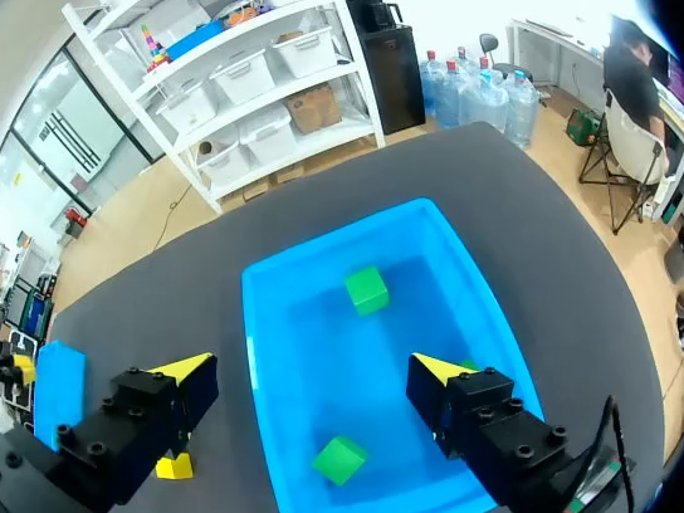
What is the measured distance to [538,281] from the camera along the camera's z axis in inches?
8.22

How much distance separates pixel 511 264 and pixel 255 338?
0.798 feet

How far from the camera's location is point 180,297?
31.9 cm

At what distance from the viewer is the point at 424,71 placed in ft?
4.024

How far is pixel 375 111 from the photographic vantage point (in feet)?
4.305

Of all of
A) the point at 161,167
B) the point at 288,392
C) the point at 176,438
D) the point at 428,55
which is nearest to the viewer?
the point at 176,438

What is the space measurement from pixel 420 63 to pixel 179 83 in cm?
150.3

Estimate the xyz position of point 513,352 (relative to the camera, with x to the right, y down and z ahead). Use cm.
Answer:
(10.4, 5.6, 12.8)

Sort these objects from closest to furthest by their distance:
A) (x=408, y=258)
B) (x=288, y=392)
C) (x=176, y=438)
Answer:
(x=176, y=438) < (x=288, y=392) < (x=408, y=258)

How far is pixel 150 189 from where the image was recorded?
7.132 feet

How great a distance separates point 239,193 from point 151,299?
1.372m

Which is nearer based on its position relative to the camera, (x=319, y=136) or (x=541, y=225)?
(x=541, y=225)

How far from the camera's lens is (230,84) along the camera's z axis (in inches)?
39.57

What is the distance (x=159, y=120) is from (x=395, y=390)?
1.662m

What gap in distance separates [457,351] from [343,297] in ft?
0.378

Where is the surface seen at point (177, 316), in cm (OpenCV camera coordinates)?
(-22.0, 7.9, 30.3)

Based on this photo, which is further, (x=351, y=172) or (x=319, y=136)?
(x=319, y=136)

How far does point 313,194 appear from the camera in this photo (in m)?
0.352

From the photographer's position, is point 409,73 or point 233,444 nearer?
point 233,444

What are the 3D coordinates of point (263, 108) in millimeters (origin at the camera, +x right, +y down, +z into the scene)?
(-454, -895, 1372)

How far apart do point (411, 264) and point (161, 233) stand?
2.003m

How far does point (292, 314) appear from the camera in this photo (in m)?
0.251

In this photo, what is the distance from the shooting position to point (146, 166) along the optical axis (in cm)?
260.4
